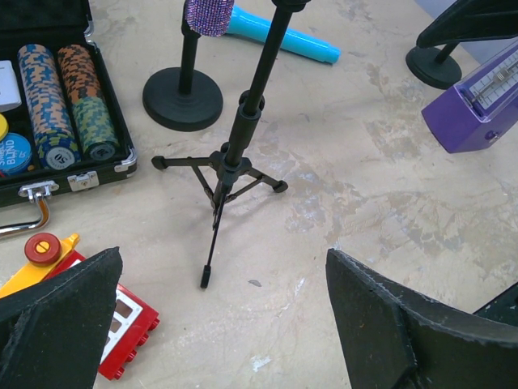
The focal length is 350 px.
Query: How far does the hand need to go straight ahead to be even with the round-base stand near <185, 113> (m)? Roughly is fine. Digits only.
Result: 0.31
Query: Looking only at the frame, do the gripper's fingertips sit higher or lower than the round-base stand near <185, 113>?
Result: lower
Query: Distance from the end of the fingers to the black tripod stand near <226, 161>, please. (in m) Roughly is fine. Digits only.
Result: 0.18
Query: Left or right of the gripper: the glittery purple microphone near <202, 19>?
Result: left
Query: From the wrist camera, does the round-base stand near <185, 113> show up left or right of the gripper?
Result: left
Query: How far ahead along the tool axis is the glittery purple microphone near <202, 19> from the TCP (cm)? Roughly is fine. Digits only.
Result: 22
